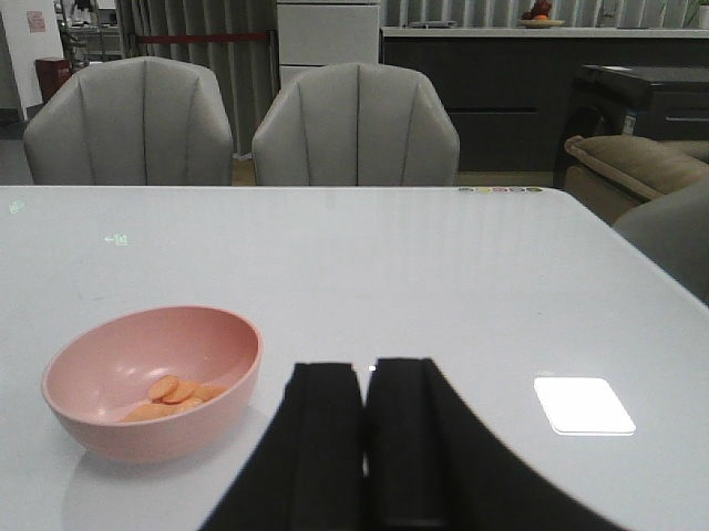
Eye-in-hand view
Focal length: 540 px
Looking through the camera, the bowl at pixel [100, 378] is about 0.384 metres away.
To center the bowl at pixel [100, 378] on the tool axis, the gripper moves 0.180 metres left and 0.146 metres down.
